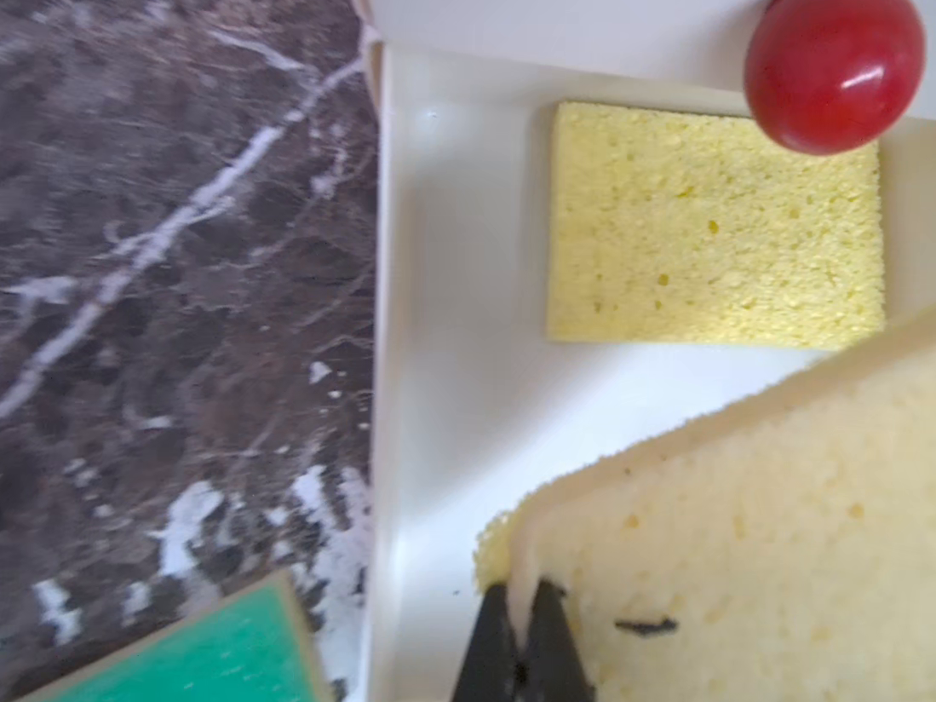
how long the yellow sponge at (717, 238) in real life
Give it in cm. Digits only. 12.1
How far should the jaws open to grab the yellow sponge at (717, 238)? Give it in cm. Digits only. 7.5
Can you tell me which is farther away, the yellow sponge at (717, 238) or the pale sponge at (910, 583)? yellow sponge
